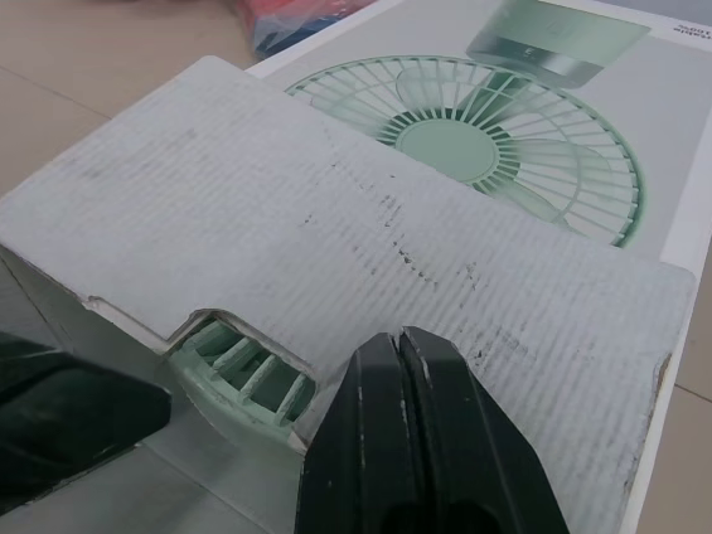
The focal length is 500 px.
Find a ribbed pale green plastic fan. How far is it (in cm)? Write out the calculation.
Position in the image: (508, 135)
Opposite edges: (347, 63), (642, 195)
Size in the image = √((642 − 347)² + (195 − 63)²) = 323 px
Real size ≈ 10.5 cm
Depth = focal length × real size ÷ size in the image = 500 × 10.5 ÷ 323 = 16.3 cm
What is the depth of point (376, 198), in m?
0.129
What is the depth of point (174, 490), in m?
0.163
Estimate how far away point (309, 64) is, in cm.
17.2
